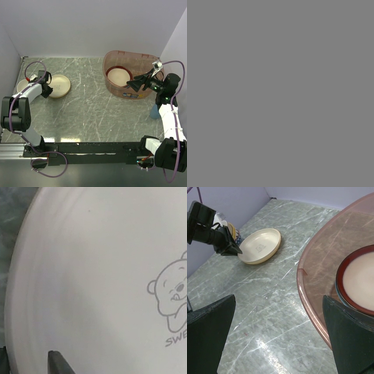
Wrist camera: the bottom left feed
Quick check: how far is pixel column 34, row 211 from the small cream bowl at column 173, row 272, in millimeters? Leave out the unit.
78
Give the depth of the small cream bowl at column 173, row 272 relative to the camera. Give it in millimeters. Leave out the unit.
185
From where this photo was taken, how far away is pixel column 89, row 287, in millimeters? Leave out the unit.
172
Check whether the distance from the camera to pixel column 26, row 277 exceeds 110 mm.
yes
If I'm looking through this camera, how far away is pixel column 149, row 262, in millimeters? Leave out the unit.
179
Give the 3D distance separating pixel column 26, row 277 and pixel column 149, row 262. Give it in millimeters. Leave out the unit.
63
